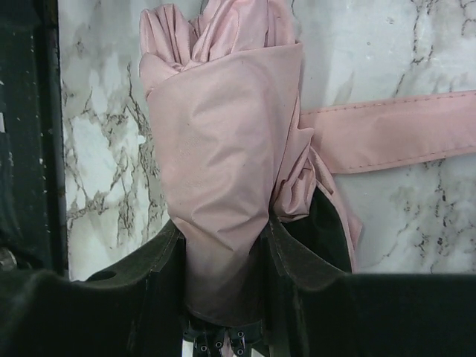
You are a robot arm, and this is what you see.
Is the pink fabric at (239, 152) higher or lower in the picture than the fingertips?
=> The pink fabric at (239, 152) is higher in the picture.
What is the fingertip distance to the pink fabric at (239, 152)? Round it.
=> The gap is 6 cm.
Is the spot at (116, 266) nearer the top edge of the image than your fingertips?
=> No.
